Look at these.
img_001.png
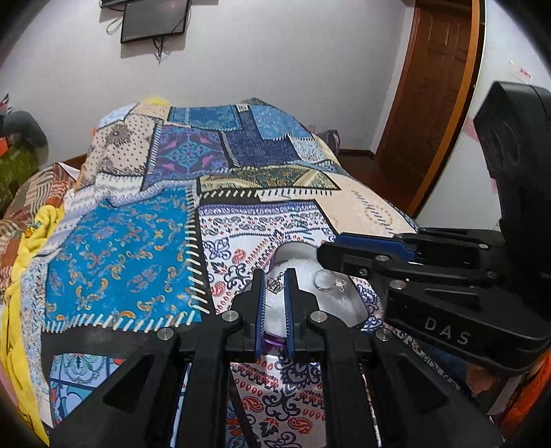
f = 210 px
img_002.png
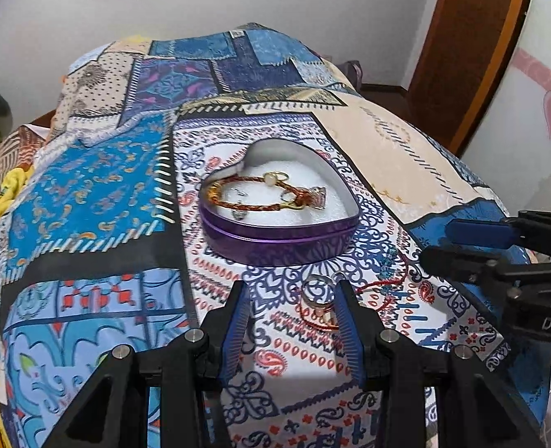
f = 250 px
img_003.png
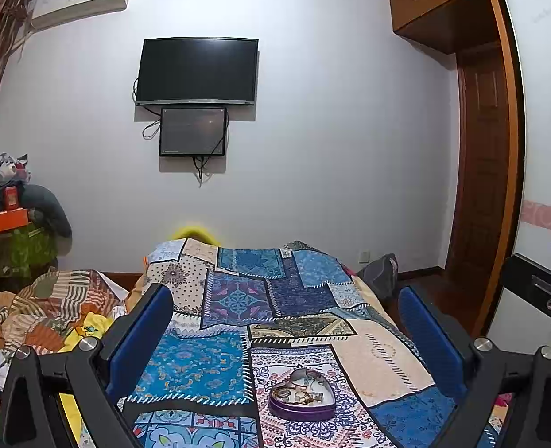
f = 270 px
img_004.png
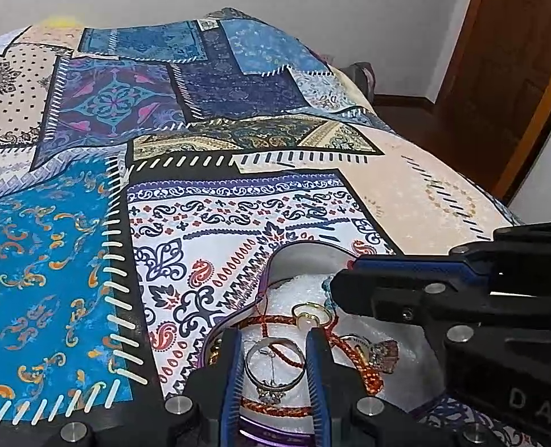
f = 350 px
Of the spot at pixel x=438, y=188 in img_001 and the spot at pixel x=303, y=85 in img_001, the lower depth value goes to the spot at pixel x=438, y=188 in img_001.
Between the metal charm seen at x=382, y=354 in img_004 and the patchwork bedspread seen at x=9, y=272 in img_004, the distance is 214 millimeters.
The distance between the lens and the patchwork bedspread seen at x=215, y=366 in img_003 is 461 millimeters.
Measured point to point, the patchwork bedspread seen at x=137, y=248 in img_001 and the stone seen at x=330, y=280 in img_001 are 208 millimeters apart.
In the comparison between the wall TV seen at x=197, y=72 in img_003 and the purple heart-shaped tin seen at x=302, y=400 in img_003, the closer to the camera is the purple heart-shaped tin.
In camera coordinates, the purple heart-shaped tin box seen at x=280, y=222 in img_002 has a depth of 148 millimeters.
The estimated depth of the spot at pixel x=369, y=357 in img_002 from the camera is 69 millimeters.
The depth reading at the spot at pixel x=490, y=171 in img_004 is 1587 millimeters.
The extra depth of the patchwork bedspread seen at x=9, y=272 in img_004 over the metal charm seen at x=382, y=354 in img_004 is 34 millimeters.
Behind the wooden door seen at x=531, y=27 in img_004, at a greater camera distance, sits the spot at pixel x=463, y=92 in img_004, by 561 millimeters.
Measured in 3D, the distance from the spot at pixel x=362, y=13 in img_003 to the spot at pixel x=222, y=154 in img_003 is 1512 millimeters.
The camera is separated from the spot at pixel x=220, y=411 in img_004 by 75 millimeters.
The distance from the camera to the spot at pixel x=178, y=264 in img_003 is 850 millimeters.
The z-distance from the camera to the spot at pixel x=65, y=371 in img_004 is 133 millimeters.
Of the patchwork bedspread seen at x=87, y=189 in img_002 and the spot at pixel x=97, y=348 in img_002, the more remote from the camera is the patchwork bedspread seen at x=87, y=189 in img_002.
